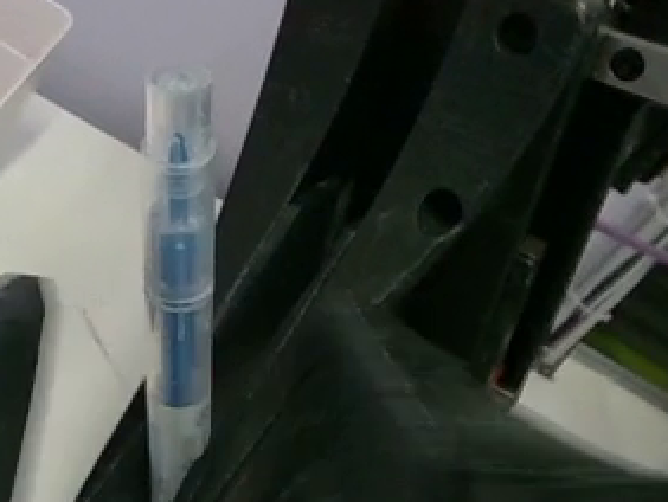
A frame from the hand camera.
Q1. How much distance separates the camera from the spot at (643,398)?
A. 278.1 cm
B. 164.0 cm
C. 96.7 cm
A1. C

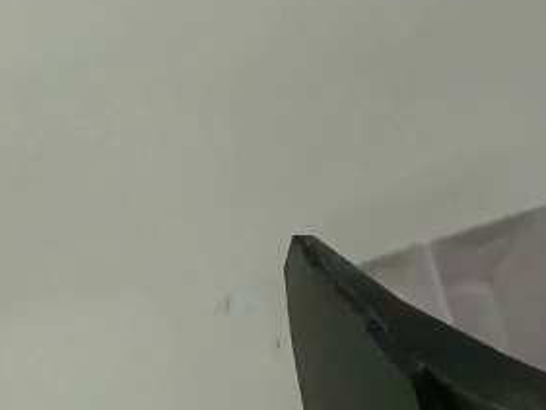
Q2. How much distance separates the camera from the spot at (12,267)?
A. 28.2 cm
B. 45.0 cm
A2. B

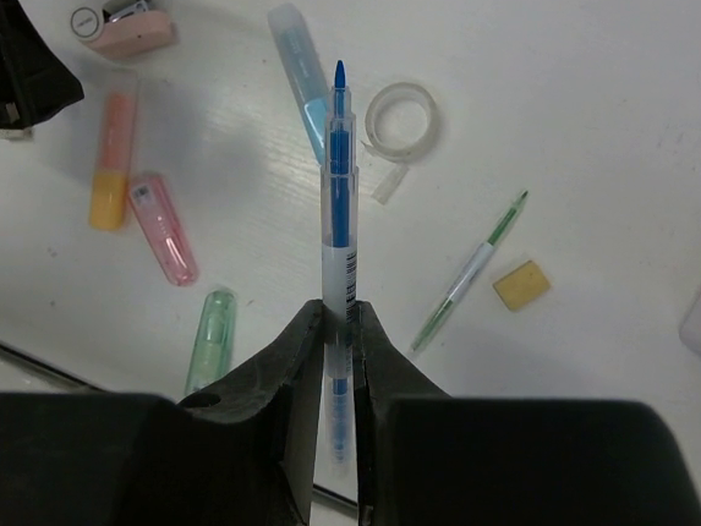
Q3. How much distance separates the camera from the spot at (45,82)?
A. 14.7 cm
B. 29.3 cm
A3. B

